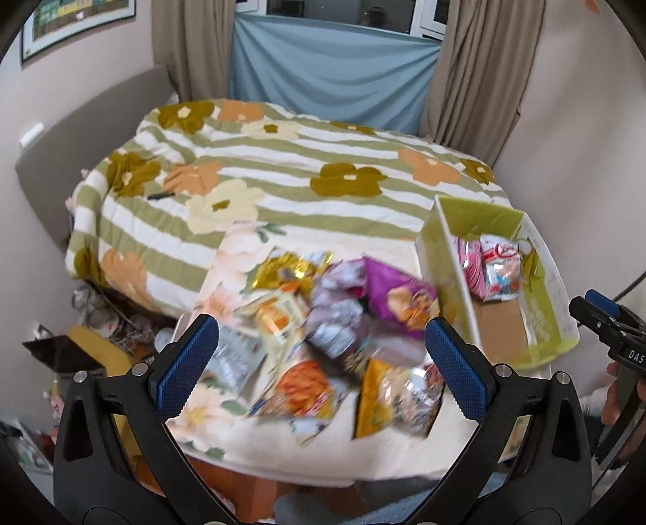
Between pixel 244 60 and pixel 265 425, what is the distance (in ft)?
5.56

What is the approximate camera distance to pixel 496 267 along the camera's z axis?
0.39 m

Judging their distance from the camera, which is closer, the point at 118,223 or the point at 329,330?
the point at 329,330

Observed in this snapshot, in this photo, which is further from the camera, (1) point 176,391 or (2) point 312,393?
(2) point 312,393

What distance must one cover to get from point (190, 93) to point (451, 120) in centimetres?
157.1

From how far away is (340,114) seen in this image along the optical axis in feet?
4.65

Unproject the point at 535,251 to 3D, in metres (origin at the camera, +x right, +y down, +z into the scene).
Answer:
(0.429, 0.008, 0.368)

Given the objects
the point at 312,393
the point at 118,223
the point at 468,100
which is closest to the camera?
the point at 312,393

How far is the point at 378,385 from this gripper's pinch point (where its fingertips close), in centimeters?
18.9

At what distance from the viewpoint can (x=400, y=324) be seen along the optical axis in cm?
30.7

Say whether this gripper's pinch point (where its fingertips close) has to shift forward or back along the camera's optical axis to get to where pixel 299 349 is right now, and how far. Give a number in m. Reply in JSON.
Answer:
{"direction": "forward", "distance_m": 0.121}

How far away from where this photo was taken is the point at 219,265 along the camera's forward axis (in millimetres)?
407

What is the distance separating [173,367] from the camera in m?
0.07

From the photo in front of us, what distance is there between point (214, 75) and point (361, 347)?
4.998 feet

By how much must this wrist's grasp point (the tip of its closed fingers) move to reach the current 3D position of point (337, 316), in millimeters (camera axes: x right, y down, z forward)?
(17, 45, 151)

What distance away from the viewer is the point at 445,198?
0.39 metres

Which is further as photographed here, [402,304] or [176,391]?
[402,304]

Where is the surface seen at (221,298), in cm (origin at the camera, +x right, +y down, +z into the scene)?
(-16.3, 8.2, 37.2)

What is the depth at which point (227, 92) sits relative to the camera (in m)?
1.24

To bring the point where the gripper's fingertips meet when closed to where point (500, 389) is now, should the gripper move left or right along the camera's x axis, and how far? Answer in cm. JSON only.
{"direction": "right", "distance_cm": 5.6}

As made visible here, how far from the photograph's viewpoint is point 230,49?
1.04m

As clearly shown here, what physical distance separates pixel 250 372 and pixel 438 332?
9.79 inches

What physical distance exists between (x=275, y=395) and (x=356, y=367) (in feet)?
0.32

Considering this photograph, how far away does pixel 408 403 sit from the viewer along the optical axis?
0.795 feet

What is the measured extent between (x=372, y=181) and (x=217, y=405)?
2.718 feet

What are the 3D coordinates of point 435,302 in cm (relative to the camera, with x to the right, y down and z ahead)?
(16.0, 7.8, 32.5)

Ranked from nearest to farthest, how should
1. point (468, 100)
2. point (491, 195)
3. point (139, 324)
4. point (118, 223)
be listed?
point (118, 223) < point (139, 324) < point (491, 195) < point (468, 100)
